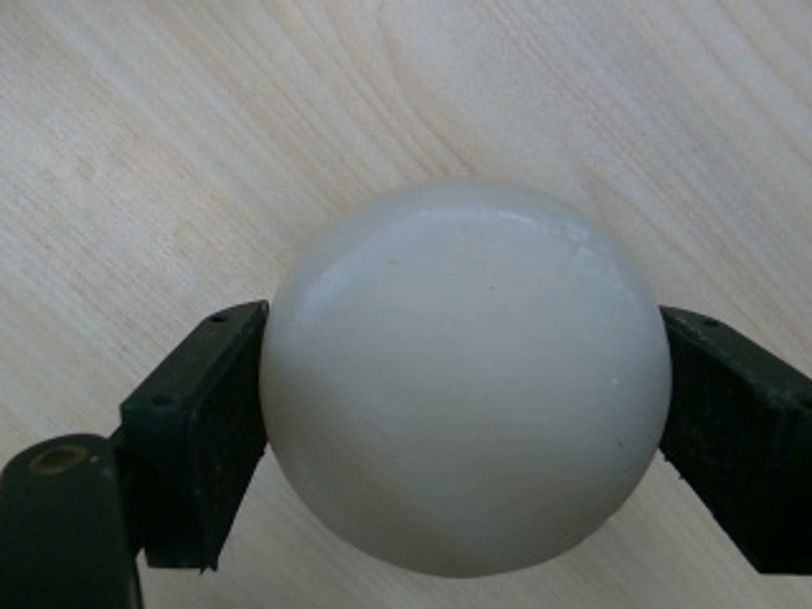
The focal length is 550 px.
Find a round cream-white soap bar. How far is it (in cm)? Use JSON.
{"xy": [465, 386], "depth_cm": 7.9}
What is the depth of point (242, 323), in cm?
8.7
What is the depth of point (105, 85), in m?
0.133
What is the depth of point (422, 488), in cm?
8.2
